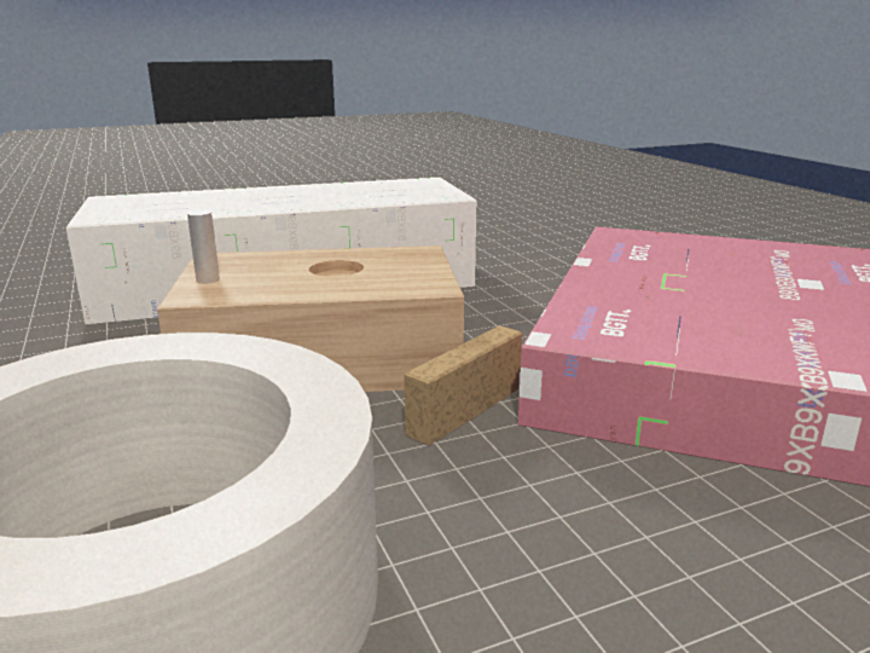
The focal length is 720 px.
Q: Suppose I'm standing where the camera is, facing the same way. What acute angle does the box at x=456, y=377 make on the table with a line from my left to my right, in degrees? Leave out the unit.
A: 50
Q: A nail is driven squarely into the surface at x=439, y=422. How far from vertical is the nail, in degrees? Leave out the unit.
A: 90
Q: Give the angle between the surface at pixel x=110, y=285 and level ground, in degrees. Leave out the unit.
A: 90
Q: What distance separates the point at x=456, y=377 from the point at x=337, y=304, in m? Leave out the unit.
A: 0.06
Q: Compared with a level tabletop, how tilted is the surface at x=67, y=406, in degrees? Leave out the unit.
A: 90
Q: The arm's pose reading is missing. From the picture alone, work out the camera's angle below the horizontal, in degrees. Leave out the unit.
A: 22
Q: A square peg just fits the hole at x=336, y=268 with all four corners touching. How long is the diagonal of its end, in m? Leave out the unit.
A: 0.02
